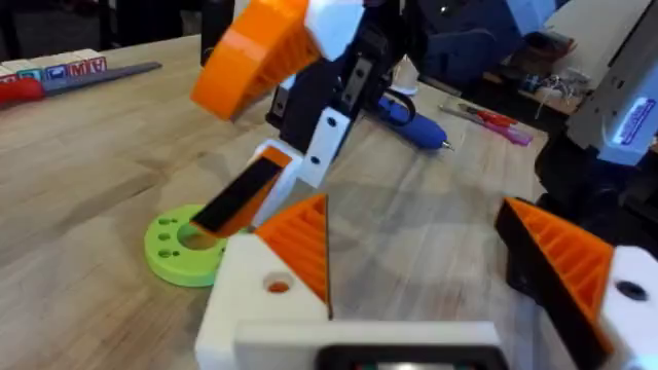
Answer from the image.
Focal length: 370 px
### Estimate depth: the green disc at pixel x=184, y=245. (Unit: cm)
Close to 34.5 cm.

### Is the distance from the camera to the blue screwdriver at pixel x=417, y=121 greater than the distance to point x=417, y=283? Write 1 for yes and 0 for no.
1

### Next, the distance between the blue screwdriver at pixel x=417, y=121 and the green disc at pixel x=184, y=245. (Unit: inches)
That's roughly 17.1 in.

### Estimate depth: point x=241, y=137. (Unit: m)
Maybe 0.527 m.

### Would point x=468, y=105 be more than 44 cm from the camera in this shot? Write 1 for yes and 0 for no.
1

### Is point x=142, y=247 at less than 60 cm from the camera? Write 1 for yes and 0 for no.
1

